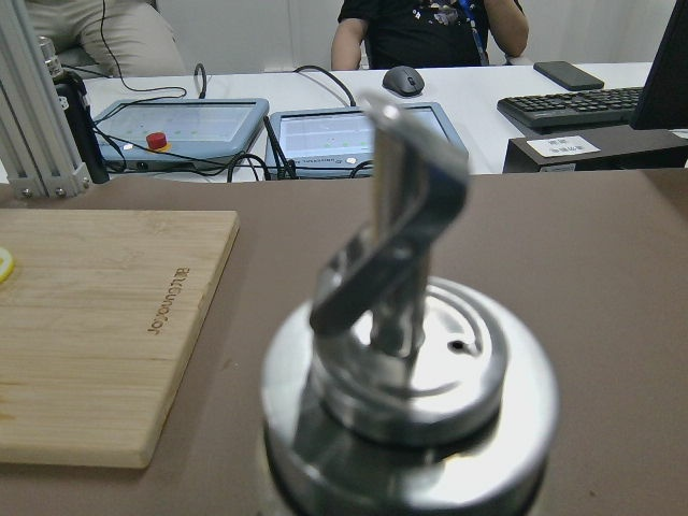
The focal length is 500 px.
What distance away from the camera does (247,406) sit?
30.5 centimetres

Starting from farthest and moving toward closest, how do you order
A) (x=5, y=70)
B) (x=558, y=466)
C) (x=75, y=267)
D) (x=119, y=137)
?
(x=119, y=137) > (x=5, y=70) > (x=75, y=267) > (x=558, y=466)

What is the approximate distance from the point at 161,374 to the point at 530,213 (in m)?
0.349

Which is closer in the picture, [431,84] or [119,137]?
[119,137]

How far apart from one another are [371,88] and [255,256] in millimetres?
705

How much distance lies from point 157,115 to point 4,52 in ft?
1.521

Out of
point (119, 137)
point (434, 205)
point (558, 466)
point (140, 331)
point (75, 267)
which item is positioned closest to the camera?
point (434, 205)

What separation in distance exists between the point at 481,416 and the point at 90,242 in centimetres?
36.8

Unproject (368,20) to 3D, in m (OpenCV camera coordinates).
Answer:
(0.071, -0.731, 1.542)

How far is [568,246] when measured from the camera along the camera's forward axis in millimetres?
426

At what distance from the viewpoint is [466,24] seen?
4.844ft

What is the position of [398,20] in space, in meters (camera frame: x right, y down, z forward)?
(0.159, -0.710, 1.497)

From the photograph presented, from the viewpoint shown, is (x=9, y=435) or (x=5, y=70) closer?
(x=9, y=435)

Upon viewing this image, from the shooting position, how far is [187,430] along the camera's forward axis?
0.293 metres

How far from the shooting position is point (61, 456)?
0.270 metres

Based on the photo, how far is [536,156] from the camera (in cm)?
63.9

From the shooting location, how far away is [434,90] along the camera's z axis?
1.019 metres

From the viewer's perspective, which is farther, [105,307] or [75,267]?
[75,267]

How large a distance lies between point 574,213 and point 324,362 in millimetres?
381

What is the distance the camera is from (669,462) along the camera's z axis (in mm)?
271

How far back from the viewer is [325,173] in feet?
2.239

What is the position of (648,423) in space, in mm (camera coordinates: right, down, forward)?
(178, 98, 291)

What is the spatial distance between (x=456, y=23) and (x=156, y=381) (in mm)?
1463
